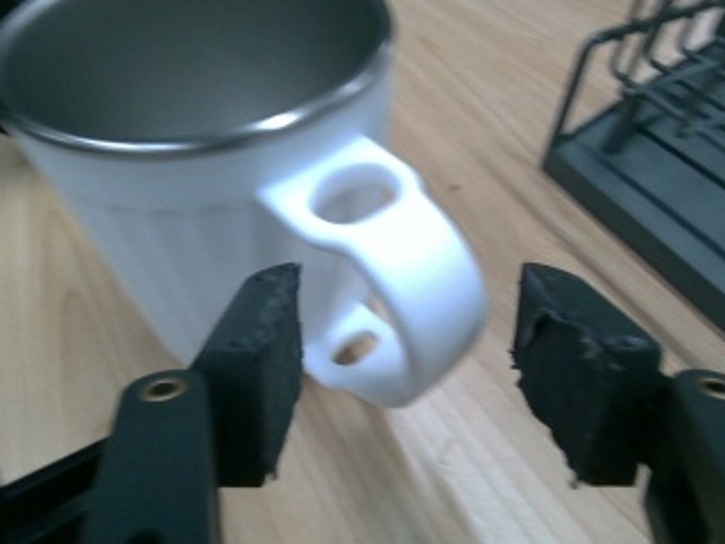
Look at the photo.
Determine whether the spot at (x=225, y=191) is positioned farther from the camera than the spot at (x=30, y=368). No
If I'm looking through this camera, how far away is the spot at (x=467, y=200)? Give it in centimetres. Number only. 21.8
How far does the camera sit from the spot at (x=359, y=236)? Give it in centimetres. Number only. 8.5
